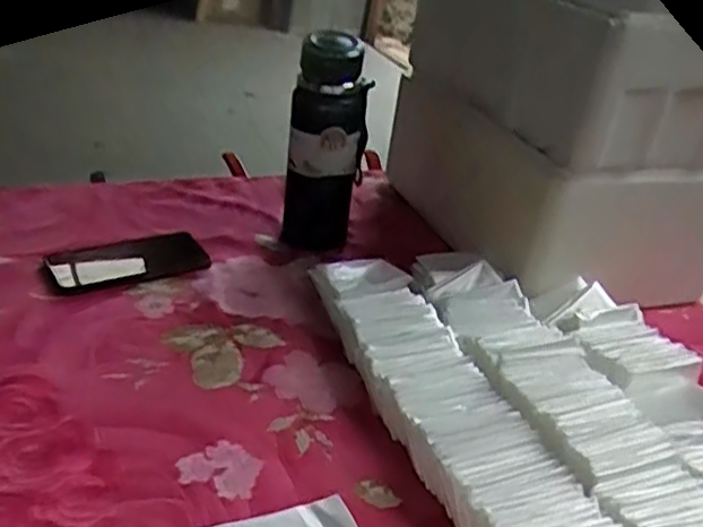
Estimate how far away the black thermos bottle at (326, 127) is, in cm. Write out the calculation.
Edge pixels: (340, 31), (313, 251)
Actual size: about 24.2 cm
Size in the image = sqrt((340 - 313)^2 + (251 - 31)^2) = 222 px
Focal length: about 740 px
Distance = focal length * actual size / size in the image = 740 * 24.2 / 222 = 80.7 cm
